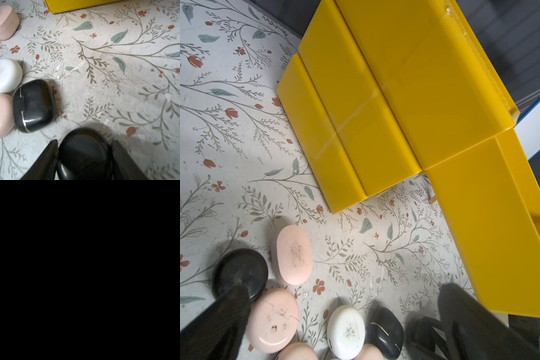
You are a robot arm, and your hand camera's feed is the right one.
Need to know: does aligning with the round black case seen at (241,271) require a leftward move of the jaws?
yes
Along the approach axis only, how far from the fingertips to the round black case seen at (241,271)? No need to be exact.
~7 cm
